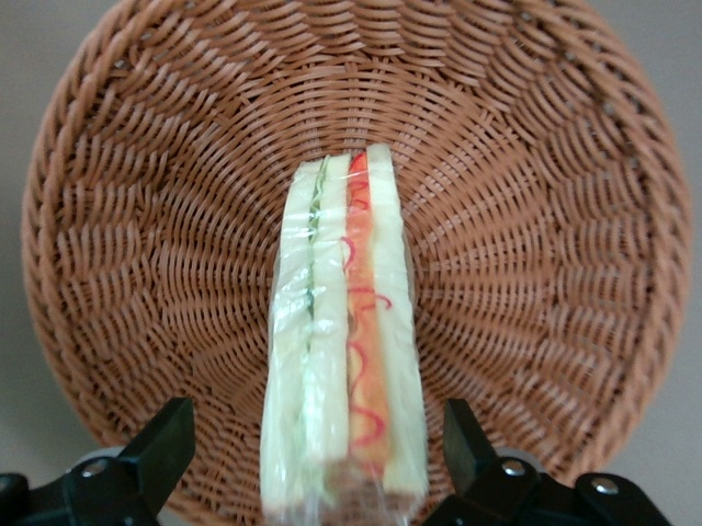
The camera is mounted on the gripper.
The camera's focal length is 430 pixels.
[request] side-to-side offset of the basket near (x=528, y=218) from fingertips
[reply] Right 10.1 cm
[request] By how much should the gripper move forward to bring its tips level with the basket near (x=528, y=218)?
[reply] 6.4 cm
